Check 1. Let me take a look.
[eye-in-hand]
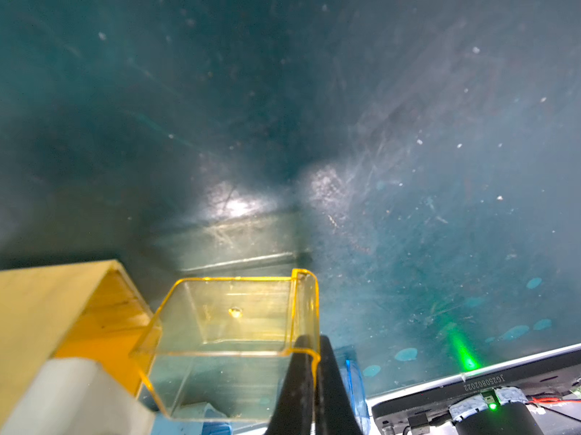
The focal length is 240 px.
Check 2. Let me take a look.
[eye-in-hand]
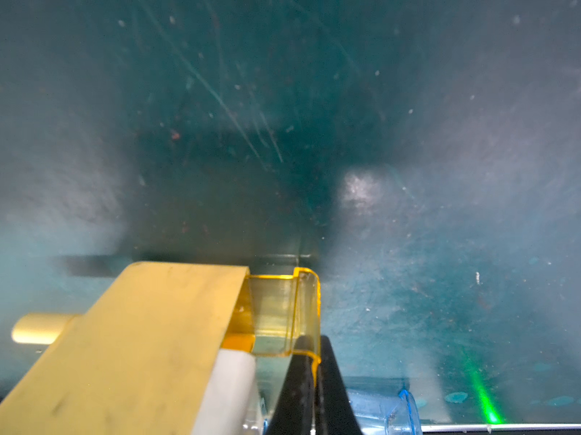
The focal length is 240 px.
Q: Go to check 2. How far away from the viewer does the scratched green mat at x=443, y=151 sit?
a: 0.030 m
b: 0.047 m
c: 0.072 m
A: c
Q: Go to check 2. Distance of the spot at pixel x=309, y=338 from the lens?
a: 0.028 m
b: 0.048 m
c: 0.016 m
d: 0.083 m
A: d
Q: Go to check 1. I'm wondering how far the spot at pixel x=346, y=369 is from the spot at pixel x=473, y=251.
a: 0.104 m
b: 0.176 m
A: a
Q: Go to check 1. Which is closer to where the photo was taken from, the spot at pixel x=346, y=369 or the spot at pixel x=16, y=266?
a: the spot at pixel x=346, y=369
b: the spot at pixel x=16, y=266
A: b
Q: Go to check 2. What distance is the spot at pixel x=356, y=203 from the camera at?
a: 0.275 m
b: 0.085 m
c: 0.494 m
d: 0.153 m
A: b
